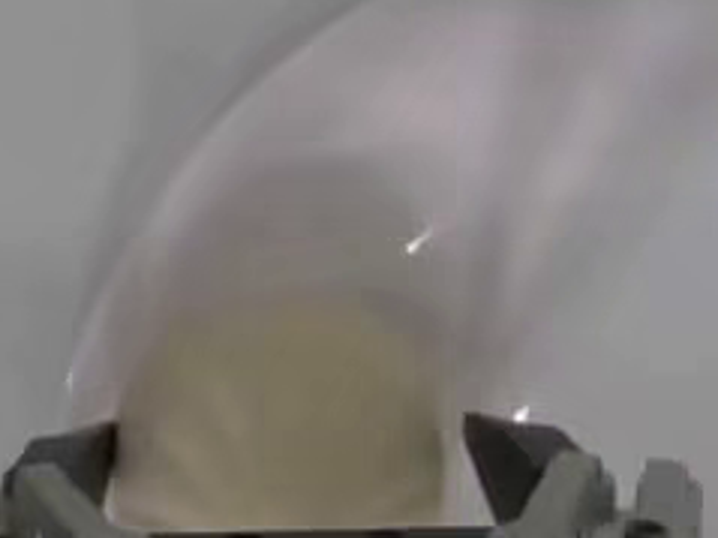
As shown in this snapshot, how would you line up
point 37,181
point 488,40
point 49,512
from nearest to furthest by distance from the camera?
point 49,512 < point 488,40 < point 37,181

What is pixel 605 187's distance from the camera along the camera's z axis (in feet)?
0.81

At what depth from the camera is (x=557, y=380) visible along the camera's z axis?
0.827 ft

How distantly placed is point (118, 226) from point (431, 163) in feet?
0.28

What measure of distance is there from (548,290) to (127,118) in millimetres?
117

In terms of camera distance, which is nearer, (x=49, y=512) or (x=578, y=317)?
(x=49, y=512)

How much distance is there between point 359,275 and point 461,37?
0.204 feet

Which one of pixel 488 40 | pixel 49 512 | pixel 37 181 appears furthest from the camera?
pixel 37 181

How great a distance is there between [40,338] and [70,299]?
0.01 metres

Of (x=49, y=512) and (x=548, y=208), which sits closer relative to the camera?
(x=49, y=512)

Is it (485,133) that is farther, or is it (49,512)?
(485,133)

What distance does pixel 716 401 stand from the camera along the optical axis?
251 mm

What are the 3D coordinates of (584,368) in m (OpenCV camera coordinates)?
(0.055, 0.024, 0.252)

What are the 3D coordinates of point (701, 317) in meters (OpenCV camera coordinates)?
(0.083, 0.011, 0.249)

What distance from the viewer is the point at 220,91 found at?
0.26m

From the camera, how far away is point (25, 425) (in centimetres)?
26.2

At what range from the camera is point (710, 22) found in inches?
9.17

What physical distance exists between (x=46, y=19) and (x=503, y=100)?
0.405 feet

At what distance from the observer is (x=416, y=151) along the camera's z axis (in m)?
0.24

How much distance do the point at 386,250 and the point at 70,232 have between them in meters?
0.09

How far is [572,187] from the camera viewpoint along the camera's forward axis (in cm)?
24.5

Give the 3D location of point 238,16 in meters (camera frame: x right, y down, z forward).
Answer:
(-0.032, -0.067, 0.258)

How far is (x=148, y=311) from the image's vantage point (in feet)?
0.78
